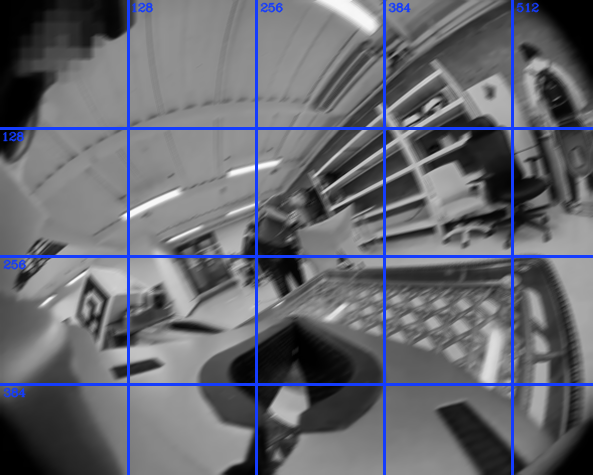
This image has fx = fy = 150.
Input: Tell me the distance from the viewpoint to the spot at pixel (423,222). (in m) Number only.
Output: 2.00
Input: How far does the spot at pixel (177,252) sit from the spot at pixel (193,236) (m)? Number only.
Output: 0.89
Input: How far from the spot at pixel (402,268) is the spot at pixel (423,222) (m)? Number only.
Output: 2.44
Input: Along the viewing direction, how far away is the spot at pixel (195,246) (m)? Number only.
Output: 4.72
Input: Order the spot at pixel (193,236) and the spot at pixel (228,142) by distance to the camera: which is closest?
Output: spot at pixel (228,142)
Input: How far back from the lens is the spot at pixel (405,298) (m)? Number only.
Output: 0.24
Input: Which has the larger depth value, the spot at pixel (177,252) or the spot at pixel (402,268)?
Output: spot at pixel (177,252)
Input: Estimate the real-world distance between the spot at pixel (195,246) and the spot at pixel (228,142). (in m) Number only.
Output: 3.81
